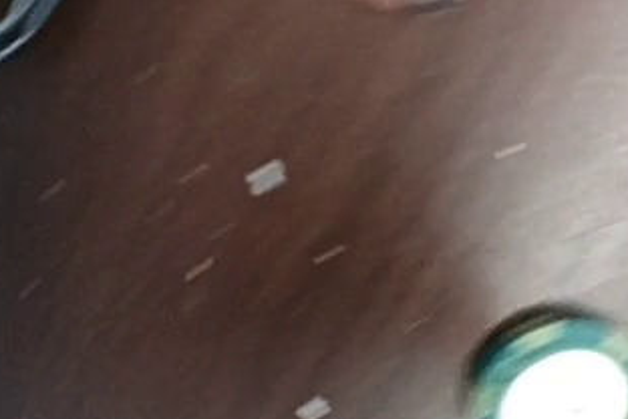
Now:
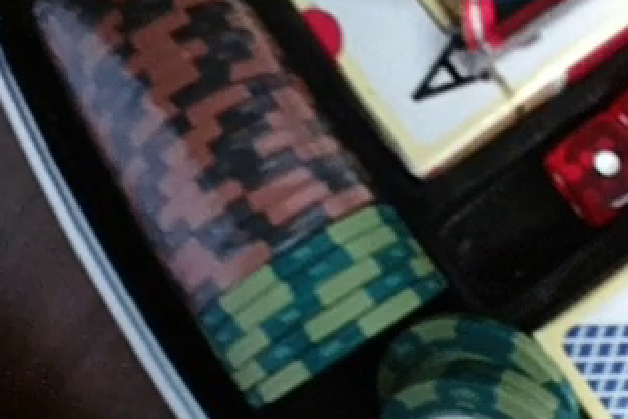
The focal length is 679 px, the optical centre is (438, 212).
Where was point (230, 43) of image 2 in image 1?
out of view
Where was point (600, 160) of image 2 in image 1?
out of view
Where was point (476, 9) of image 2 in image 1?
out of view
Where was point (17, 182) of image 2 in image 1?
out of view
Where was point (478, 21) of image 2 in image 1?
out of view
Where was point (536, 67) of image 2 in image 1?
out of view
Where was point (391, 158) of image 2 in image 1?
out of view
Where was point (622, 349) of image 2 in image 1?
out of view
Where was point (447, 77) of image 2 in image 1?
out of view
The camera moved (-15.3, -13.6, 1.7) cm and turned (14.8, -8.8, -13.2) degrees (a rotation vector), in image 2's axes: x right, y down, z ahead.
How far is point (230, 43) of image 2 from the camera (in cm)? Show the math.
Same point in image 1: out of view, so can't triangulate
Depth by eye ≈ 10.6 cm
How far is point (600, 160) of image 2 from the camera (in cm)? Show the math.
Same point in image 1: out of view, so can't triangulate
Depth by eye ≈ 11.7 cm
